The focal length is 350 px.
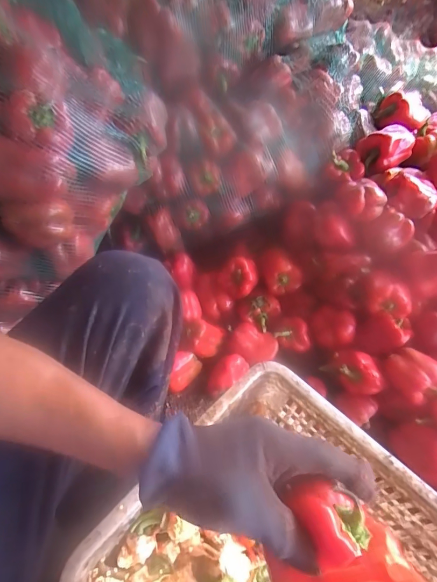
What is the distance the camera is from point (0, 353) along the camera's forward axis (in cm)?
31.5

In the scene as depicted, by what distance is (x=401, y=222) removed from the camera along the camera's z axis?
2.422ft

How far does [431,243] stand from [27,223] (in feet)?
2.642

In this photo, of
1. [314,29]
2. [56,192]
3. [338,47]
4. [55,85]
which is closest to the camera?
[56,192]

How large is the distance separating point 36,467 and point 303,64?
107.7 centimetres

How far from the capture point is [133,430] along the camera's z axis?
0.918 ft

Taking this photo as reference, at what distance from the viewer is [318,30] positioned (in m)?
0.962

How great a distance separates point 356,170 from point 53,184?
673mm

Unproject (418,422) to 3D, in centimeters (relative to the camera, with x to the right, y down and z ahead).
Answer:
(37.8, 24.9, 66.8)

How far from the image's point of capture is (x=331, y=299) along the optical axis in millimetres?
803

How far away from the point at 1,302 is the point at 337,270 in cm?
71.3

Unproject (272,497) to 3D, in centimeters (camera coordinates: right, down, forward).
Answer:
(3.8, 14.6, 24.9)

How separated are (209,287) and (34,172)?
44.3cm

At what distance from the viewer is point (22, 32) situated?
0.681m

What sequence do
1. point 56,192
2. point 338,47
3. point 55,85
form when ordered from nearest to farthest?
point 56,192 → point 55,85 → point 338,47

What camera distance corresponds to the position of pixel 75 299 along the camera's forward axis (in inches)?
14.54

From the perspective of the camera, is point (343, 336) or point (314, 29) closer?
point (343, 336)

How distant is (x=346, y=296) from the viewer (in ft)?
2.553

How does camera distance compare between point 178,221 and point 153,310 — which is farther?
point 178,221

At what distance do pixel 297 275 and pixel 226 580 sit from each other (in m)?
0.598

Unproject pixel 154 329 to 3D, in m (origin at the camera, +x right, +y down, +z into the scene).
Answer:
(-0.068, 0.041, 0.377)

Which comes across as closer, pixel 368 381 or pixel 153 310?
pixel 153 310

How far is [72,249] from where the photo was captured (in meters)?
0.680
